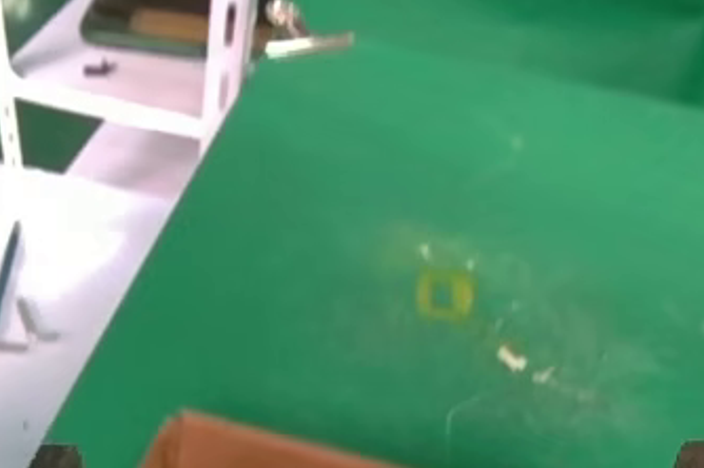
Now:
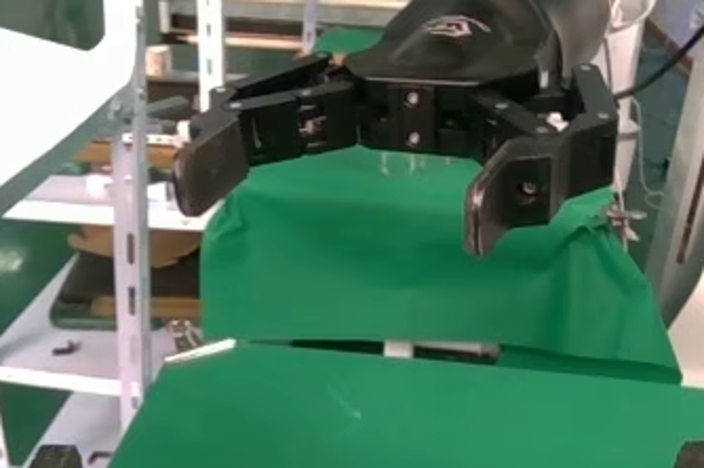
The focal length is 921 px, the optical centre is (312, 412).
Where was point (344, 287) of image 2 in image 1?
[451, 14]
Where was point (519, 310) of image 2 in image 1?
[658, 64]
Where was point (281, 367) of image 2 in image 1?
[413, 75]
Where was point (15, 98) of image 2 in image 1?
out of view
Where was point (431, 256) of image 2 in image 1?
out of view
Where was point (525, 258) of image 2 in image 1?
out of view
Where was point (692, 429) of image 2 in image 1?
out of view
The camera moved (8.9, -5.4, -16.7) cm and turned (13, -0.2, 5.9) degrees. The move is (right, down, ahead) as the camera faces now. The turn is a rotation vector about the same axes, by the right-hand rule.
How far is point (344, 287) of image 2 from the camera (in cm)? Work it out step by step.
Same point in image 1: (451, 14)
Lens distortion: small
Corrected for the turn = (451, 14) rotated by (-13, 0.2, -5.9) degrees = (416, 232)
Disparity in x = 416 - 344 = 72 px
Pixels from centre = 416 - 312 = 104 px
Depth = (focal length · move right - pixels from centre · move ahead) / disparity = (921 · 8.9 - 104 · (-16.7)) / 72 = (8196.9 - (-1736.8)) / 72 = 9933.7 / 72 = 138.0 cm
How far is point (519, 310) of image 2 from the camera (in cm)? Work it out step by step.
Same point in image 1: (658, 64)
Lens distortion: small
Corrected for the turn = (658, 64) rotated by (-13, 0.2, -5.9) degrees = (616, 256)
Disparity in x = 616 - 519 = 97 px
Pixels from centre = 616 - 312 = 304 px
Depth = (focal length · move right - pixels from centre · move ahead) / disparity = (921 · 8.9 - 304 · (-16.7)) / 97 = (8196.9 - (-5076.8)) / 97 = 13273.7 / 97 = 136.8 cm
